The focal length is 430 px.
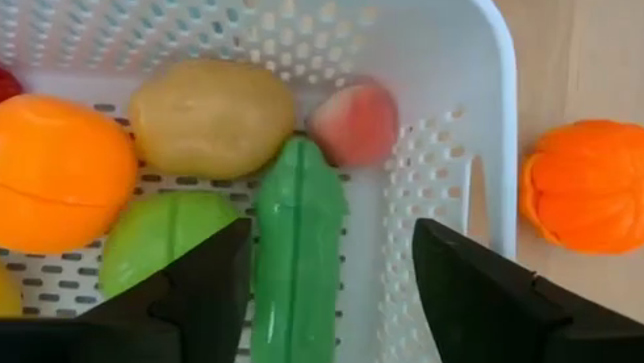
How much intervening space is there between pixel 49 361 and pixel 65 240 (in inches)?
4.21

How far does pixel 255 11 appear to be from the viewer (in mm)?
116

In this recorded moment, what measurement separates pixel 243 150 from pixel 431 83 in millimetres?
64

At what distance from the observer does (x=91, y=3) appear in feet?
0.375

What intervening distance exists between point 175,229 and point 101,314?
7.5 centimetres

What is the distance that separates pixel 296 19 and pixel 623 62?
15.9cm

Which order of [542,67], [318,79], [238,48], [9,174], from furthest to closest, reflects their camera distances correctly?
[542,67] > [318,79] > [238,48] > [9,174]

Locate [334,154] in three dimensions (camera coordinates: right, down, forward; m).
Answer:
(0.004, -0.010, 0.160)

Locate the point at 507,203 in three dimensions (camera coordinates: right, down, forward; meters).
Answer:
(0.043, 0.005, 0.101)

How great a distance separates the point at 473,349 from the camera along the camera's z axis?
0.079 metres

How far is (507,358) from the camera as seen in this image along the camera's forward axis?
0.225ft

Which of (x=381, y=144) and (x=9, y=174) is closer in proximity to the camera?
(x=9, y=174)

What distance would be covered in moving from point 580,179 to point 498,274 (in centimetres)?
10.3

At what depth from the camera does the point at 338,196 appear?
0.488 ft

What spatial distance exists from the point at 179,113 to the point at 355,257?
0.089m

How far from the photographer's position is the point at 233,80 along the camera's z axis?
0.458ft

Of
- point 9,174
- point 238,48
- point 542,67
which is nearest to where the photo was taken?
point 9,174

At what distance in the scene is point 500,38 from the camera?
0.325 ft

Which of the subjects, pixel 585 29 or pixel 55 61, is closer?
pixel 55 61

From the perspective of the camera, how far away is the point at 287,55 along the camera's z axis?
0.146 m

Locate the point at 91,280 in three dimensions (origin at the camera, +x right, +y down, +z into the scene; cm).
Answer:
(-9.0, 3.9, 16.2)

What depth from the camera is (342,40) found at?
0.131m
